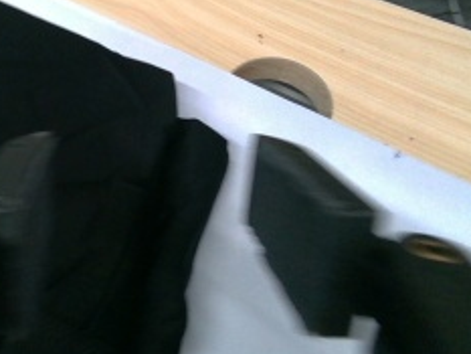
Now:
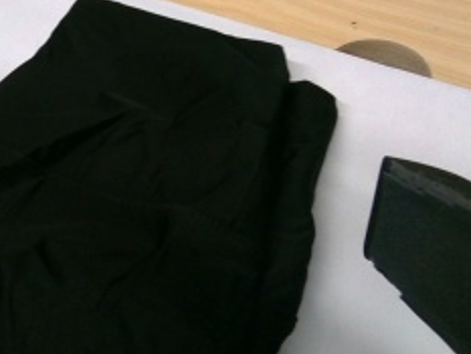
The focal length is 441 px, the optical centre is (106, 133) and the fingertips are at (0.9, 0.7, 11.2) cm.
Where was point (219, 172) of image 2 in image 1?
[78, 248]
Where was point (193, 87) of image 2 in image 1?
[63, 122]
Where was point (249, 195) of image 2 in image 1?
[111, 282]
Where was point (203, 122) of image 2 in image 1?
[68, 172]
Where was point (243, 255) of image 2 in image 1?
out of view
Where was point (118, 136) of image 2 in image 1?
out of view
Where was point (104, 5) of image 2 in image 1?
out of view
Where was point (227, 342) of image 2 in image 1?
out of view
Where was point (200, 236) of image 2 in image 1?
[44, 344]
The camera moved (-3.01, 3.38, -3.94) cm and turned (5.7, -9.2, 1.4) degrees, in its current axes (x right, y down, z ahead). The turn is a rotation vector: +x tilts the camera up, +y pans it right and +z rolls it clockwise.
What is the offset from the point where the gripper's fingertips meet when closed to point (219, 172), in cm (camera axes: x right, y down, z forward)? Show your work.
In image 1: (78, 248)
Lens distortion: small
Corrected for the turn = (78, 248) rotated by (-5.7, 9.2, -1.4) degrees = (153, 297)
Disparity in y = 297 - 172 = 125 px
Pixels from centre = 297 - 133 = 164 px
Depth = (focal length · move down - pixels from centre · move ahead) / disparity = (441 · 3.38 - 164 · (-3.94)) / 125 = (1490.58 - (-646.16)) / 125 = 2136.74 / 125 = 17.1 cm
Right of the camera = (x - centre x) · depth / focal length = (219 - 106) · 17.1 / 441 = 4.4 cm
Down from the camera = (y - centre y) · depth / focal length = (172 - 133) · 17.1 / 441 = 1.5 cm
From the fingertips = (right, down, depth) - fingertips = (4.4, 1.5, 17.1) - (0.9, 0.7, 11.2) = (3.5, 0.8, 5.9) cm
Between the fingers? no
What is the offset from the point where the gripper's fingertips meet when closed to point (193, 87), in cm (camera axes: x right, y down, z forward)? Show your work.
In image 1: (63, 122)
Lens distortion: small
Corrected for the turn = (63, 122) rotated by (-5.7, 9.2, -1.4) degrees = (134, 166)
Disparity in y = 166 - 87 = 79 px
Pixels from centre = 166 - 133 = 33 px
Depth = (focal length · move down - pixels from centre · move ahead) / disparity = (441 · 3.38 - 33 · (-3.94)) / 79 = (1490.58 - (-130.02)) / 79 = 1620.6 / 79 = 20.5 cm
Right of the camera = (x - centre x) · depth / focal length = (193 - 106) · 20.5 / 441 = 4.0 cm
Down from the camera = (y - centre y) · depth / focal length = (87 - 133) · 20.5 / 441 = -2.1 cm
From the fingertips = (right, down, depth) - fingertips = (4.0, -2.1, 20.5) - (0.9, 0.7, 11.2) = (3.1, -2.8, 9.3) cm
Between the fingers? no
